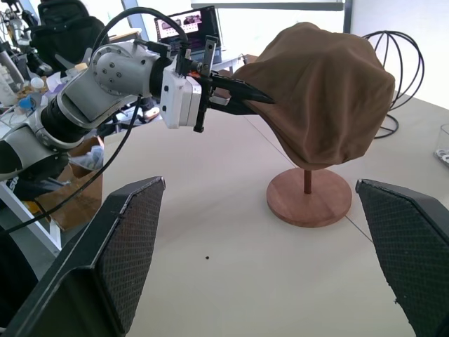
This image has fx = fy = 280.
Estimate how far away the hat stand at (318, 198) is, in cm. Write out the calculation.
Real size ≈ 13.5 cm
Edge pixels: (266, 195), (351, 200)
Apparent size = √((351 − 266)² + (200 − 195)²) = 85 px
Distance from the camera = focal length × real size ÷ apparent size = 280 × 13.5 ÷ 85 = 44.5 cm
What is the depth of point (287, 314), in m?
0.324
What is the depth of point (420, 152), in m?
0.516
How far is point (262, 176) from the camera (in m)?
0.539
